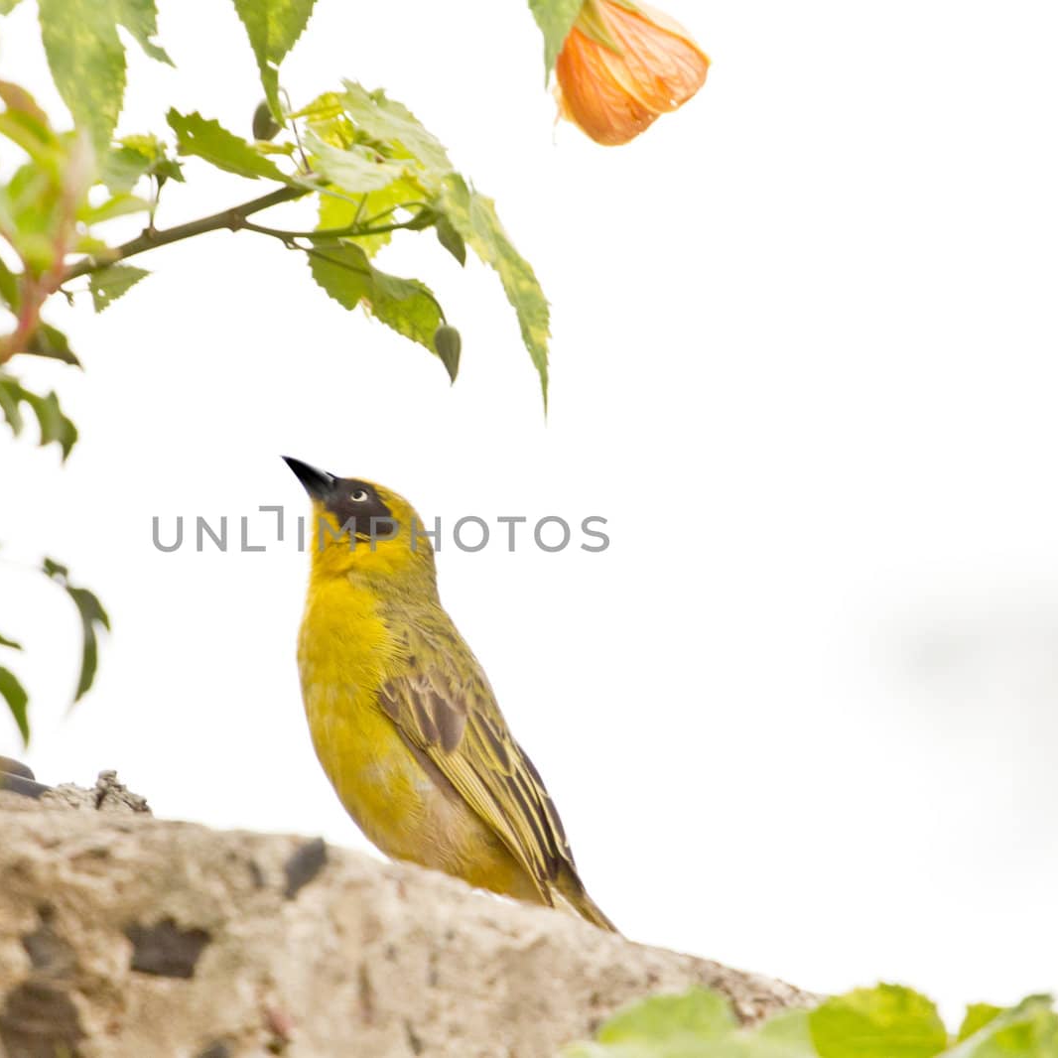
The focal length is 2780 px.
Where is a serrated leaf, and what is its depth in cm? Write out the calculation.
Pixel: (504, 264)
Endpoints: (453, 175), (548, 402)
Size in pixels = √((548 − 453)² + (402 − 175)²) = 246 px
True size ≈ 5.8 cm
Distance from the camera = focal length × true size ÷ size in pixels = 2780 × 5.8 ÷ 246 = 65.5 cm
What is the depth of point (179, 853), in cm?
61.4
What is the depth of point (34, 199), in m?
0.553
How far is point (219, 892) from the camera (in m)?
0.611
